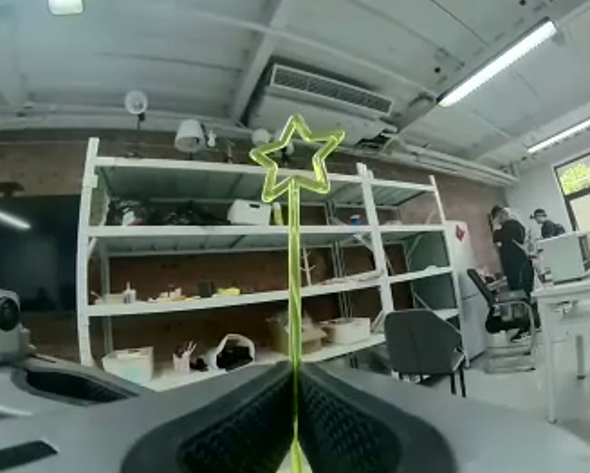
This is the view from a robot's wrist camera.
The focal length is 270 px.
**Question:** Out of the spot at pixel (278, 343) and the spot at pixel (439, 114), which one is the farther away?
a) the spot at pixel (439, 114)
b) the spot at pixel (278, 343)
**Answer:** a) the spot at pixel (439, 114)

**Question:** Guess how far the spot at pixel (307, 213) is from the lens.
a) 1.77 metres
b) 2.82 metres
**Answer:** b) 2.82 metres

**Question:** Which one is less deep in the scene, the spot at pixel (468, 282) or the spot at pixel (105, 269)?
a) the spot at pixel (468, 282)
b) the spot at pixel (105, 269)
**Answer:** b) the spot at pixel (105, 269)

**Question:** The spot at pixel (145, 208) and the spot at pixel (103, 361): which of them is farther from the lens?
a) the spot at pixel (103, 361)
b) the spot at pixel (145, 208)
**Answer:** b) the spot at pixel (145, 208)

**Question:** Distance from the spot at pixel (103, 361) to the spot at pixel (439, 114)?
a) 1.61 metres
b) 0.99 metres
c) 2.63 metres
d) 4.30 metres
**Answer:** d) 4.30 metres

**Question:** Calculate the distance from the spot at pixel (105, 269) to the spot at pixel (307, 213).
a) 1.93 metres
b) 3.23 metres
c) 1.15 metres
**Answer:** a) 1.93 metres

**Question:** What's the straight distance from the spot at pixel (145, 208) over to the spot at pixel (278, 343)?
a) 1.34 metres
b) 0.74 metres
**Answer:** a) 1.34 metres

